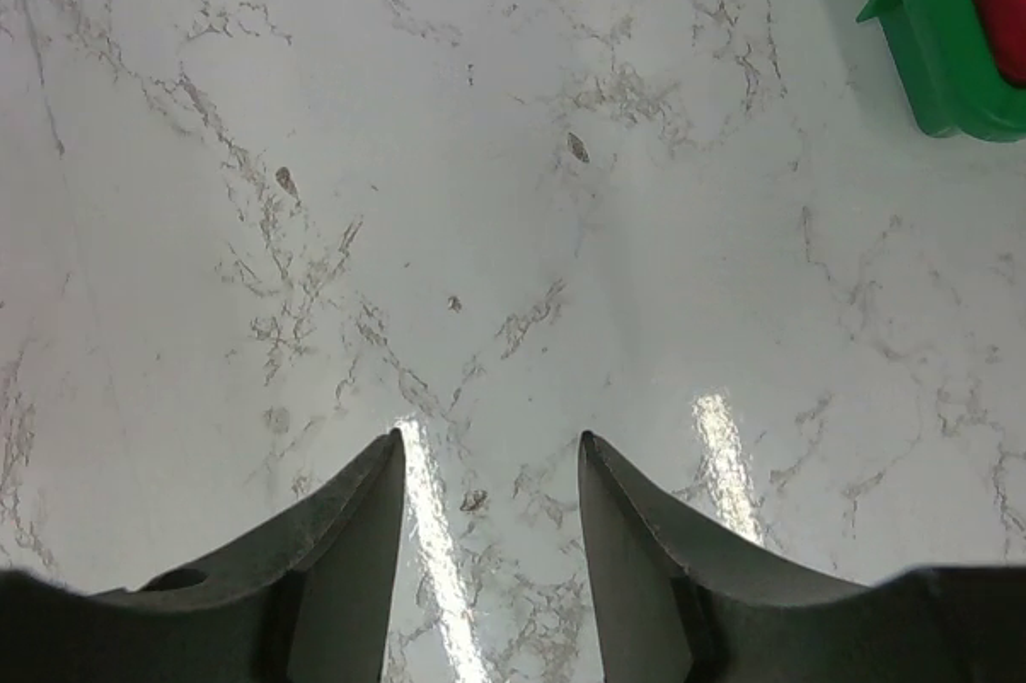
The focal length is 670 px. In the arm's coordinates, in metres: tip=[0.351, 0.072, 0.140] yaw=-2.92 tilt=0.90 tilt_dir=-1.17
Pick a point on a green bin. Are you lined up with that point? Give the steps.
Green bin: pixel (956, 92)
Where the gripper would land if lowered vertically: (559, 413)
Gap right in the picture ≈ 0.122 m
Gap up in the picture ≈ 0.096 m
Picture right, in the arm's axes = (cos(yaw), sin(yaw)) = (cos(-2.92), sin(-2.92)) = (-0.976, -0.220)
Picture up, in the arm's axes = (-sin(yaw), cos(yaw)) = (0.220, -0.976)
Move = gap right * picture right + gap up * picture up = 0.122 * (-0.976, -0.220) + 0.096 * (0.220, -0.976) = (-0.098, -0.121) m
Goal = tip + move = (0.351, 0.072) + (-0.098, -0.121) = (0.253, -0.049) m
Length of the move = sqrt((-0.098)^2 + (-0.121)^2) = 0.156 m
Lined up (within 0.02 m)? 0.156 >= 0.02, so no
